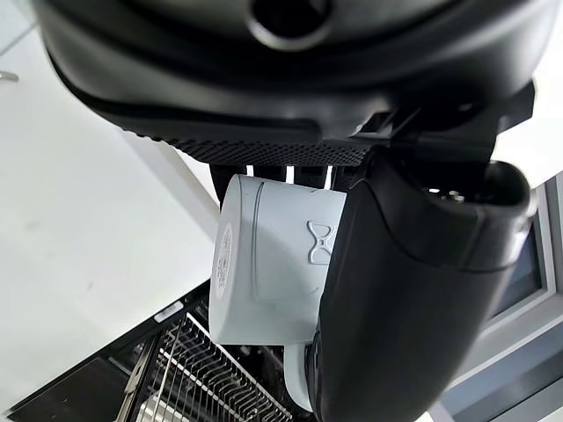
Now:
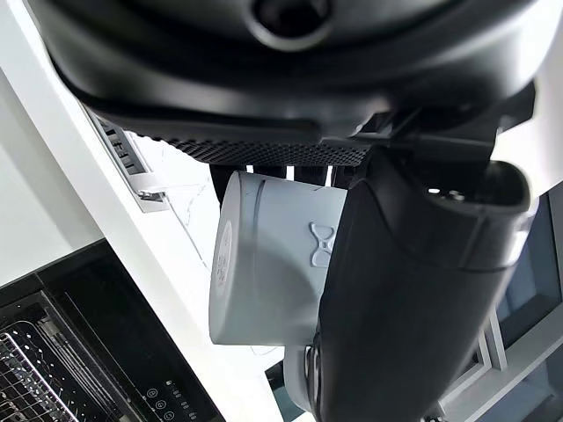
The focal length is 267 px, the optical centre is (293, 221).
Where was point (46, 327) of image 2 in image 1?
hidden
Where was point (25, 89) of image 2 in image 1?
hidden
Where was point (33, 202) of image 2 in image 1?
[204, 230]
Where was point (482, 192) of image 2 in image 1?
on the gripper
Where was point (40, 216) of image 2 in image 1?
[209, 239]
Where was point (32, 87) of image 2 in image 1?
hidden
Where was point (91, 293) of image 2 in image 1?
hidden
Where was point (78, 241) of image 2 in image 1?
hidden
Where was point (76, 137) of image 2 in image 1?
hidden
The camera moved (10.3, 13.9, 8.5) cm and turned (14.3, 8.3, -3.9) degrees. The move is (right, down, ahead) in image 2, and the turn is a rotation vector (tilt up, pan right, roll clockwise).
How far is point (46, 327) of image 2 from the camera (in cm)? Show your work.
Same point in image 1: hidden, so can't triangulate
Depth ≈ 36.6 cm
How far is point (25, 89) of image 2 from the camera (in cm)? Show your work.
Same point in image 1: hidden, so can't triangulate
Depth ≈ 30.5 cm
